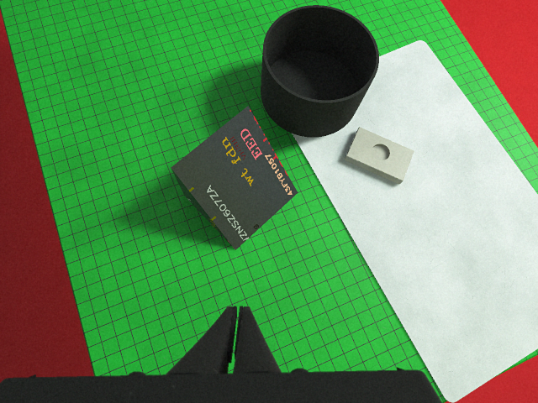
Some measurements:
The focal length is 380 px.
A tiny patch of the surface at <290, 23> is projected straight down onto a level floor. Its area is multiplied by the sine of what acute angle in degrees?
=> 0
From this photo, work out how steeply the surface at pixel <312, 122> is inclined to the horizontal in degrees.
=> 90
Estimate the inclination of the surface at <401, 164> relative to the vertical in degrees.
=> 90
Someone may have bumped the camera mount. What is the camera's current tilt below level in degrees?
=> 72
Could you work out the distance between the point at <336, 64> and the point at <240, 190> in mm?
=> 210
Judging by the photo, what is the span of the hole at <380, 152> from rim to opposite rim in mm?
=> 21
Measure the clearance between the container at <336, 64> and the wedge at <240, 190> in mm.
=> 41
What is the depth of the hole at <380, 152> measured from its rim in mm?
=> 5
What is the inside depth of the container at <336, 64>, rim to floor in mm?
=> 67
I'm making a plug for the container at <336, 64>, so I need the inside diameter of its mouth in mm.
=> 114
